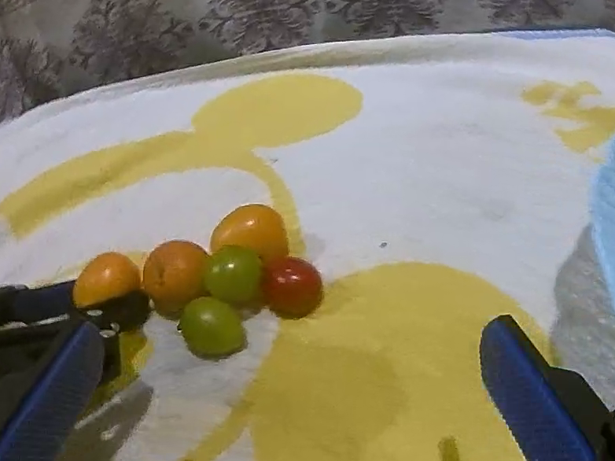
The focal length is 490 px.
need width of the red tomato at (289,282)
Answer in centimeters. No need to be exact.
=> 3cm
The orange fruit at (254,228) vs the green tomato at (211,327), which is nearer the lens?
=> the green tomato
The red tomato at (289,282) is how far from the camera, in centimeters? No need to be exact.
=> 23cm
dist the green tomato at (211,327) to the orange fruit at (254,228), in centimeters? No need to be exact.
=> 6cm
